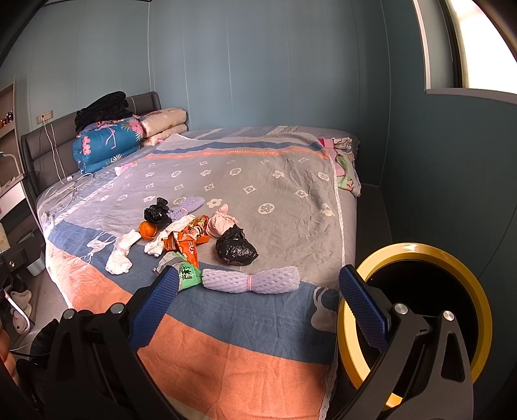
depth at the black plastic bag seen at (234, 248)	338 millimetres
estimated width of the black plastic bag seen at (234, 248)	57 millimetres
